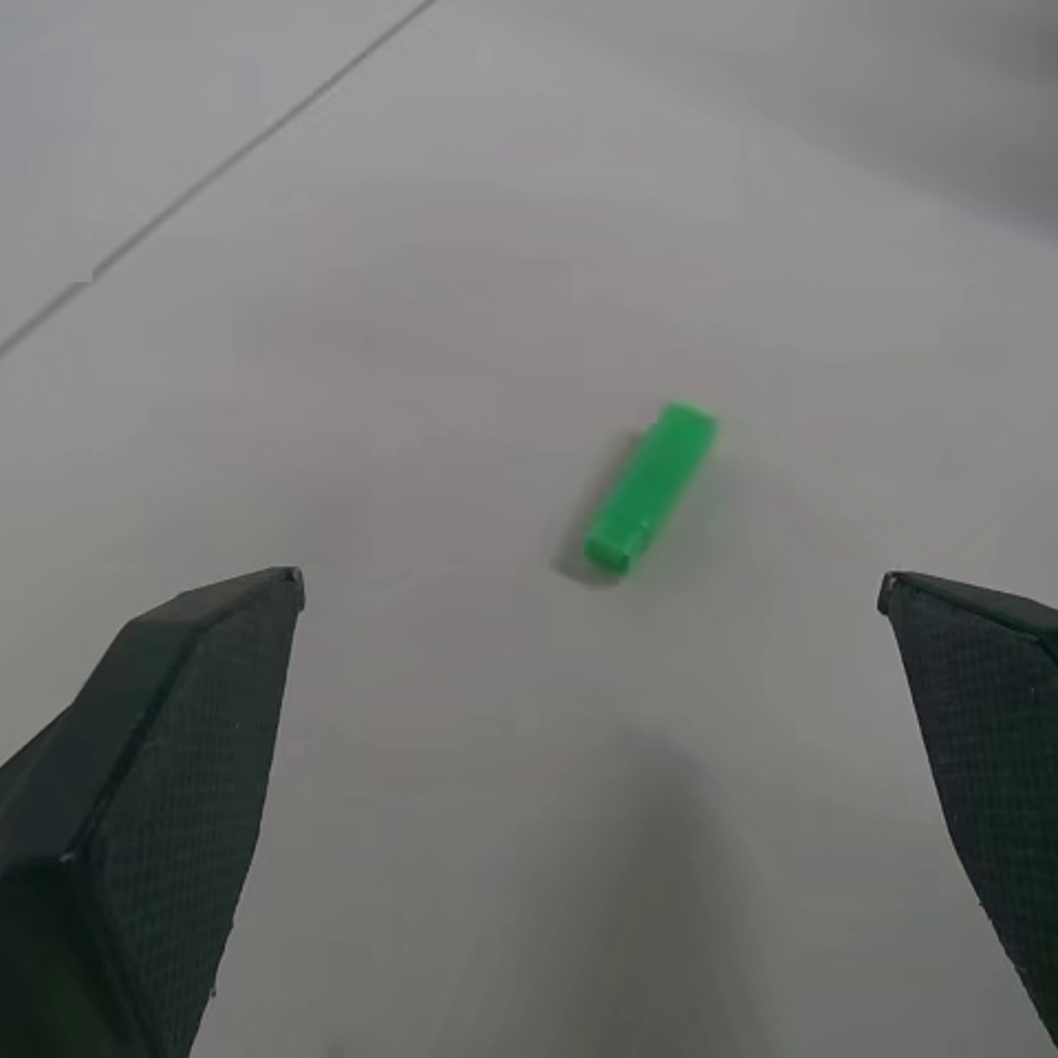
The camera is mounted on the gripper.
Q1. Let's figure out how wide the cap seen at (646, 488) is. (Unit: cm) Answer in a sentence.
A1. To grasp the cap seen at (646, 488), the gripper must open about 1.2 centimetres.

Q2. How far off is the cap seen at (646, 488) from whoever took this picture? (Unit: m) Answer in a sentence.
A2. The cap seen at (646, 488) has a depth from the camera of 0.153 metres.

